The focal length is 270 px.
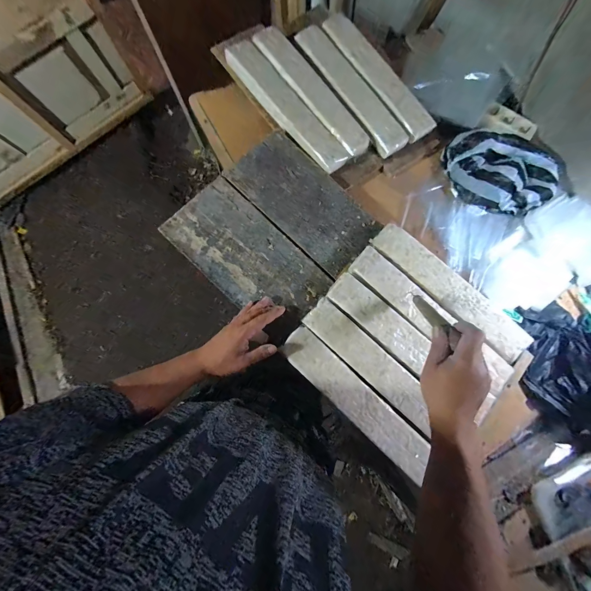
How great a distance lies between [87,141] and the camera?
4.959ft

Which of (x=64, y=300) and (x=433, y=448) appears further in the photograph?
(x=64, y=300)

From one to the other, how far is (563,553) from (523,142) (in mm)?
838

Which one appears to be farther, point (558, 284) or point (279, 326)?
point (558, 284)

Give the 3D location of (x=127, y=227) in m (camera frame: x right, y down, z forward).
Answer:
(-0.936, -0.376, 1.496)

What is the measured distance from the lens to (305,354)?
48.8cm

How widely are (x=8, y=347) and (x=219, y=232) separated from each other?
1.390m

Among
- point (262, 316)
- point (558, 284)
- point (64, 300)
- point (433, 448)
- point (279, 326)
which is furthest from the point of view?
point (64, 300)

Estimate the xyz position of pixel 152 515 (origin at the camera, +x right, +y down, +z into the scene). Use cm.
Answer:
(-10.0, 15.5, 18.9)

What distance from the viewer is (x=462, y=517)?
1.018 feet

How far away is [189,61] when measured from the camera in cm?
123.2

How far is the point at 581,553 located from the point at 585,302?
0.501m

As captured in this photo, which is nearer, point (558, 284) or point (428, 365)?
point (428, 365)

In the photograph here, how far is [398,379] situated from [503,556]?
385 mm

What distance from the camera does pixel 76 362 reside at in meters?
1.443

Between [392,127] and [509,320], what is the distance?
493 mm

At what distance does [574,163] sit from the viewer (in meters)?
0.629

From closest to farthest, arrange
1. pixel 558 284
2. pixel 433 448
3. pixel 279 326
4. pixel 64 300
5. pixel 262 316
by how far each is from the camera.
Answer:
1. pixel 433 448
2. pixel 262 316
3. pixel 279 326
4. pixel 558 284
5. pixel 64 300

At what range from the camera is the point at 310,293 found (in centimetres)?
54.7

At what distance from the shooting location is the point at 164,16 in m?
1.043

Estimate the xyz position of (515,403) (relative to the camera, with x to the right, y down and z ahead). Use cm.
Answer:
(44.8, 22.1, 54.6)

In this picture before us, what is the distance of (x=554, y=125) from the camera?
2.070 feet

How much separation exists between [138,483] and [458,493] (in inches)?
13.66
